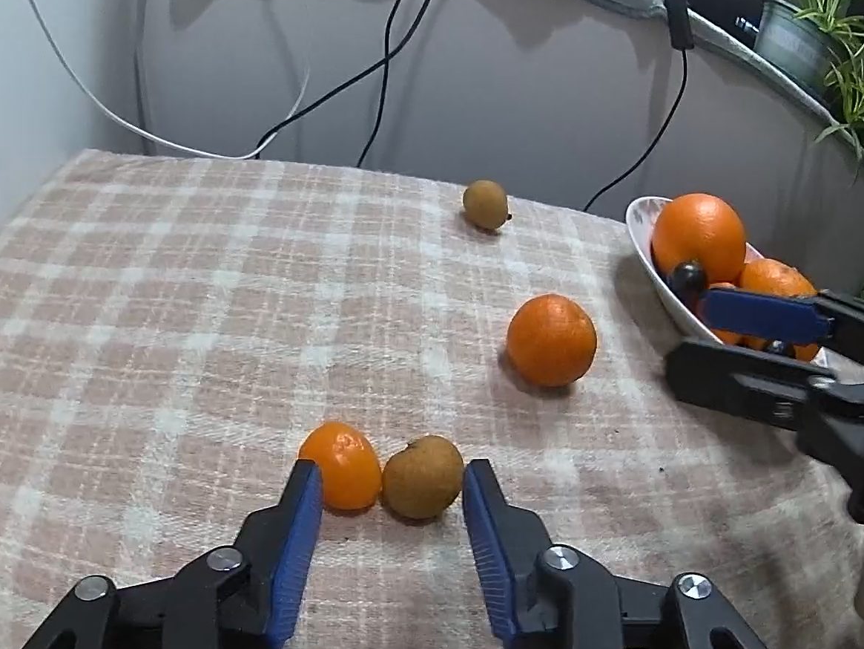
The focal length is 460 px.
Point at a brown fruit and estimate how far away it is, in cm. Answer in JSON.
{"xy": [424, 476], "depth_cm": 13.5}
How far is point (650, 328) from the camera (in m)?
0.23
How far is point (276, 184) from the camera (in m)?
0.25
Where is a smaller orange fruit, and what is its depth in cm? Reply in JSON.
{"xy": [350, 469], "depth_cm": 13.5}
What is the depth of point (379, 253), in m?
0.23
